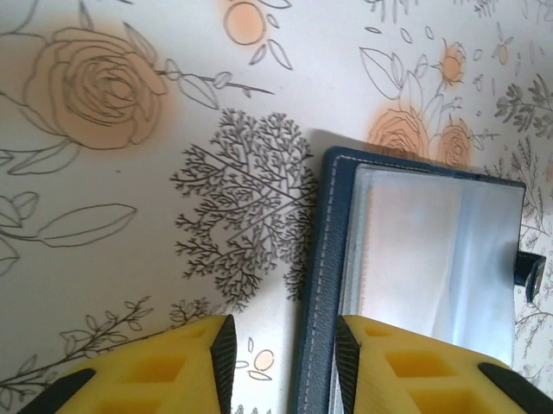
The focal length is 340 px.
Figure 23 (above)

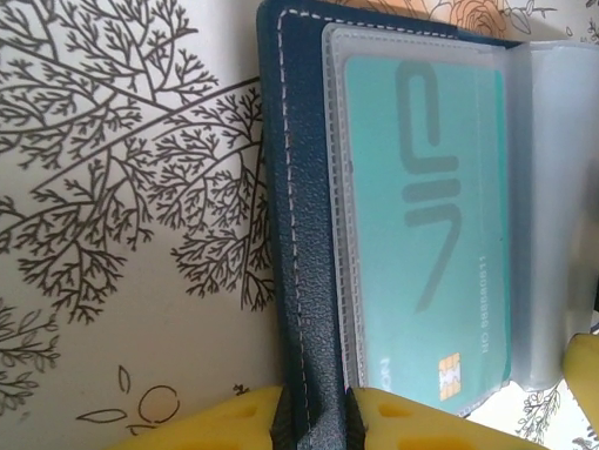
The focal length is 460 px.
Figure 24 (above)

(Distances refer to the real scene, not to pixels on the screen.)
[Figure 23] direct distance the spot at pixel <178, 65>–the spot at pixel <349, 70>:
6.0 centimetres
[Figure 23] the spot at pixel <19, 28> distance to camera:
6.7 centimetres
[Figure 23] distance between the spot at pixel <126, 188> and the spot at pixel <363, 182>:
7.2 centimetres
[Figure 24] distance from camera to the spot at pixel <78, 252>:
7.5 centimetres
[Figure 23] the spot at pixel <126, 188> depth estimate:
8.1 centimetres
